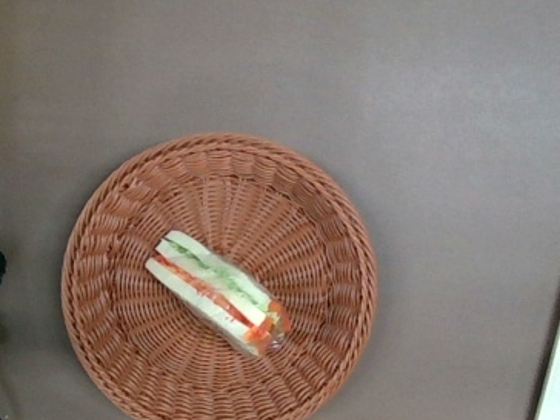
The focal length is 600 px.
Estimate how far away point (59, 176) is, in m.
0.592
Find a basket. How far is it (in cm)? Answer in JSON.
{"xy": [206, 402], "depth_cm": 60.1}
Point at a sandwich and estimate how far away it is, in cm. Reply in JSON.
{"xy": [217, 293], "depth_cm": 53.6}
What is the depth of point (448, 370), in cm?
62.7
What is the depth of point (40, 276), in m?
0.609
